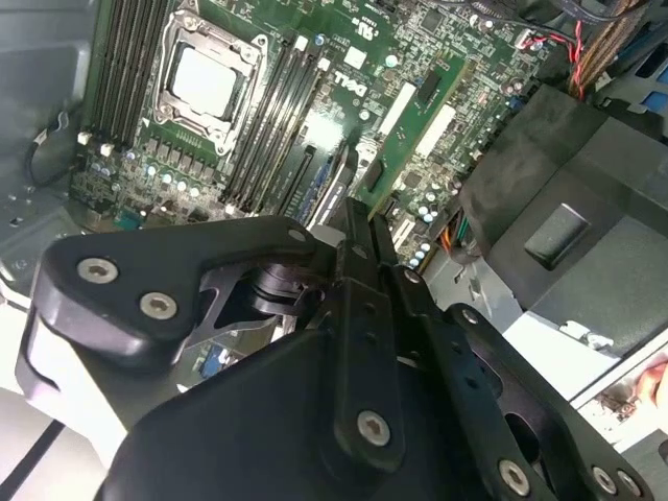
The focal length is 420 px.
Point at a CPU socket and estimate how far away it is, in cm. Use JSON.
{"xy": [210, 73], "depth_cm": 31.4}
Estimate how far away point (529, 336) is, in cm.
23.4
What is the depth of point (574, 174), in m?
0.21
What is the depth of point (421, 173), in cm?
34.4
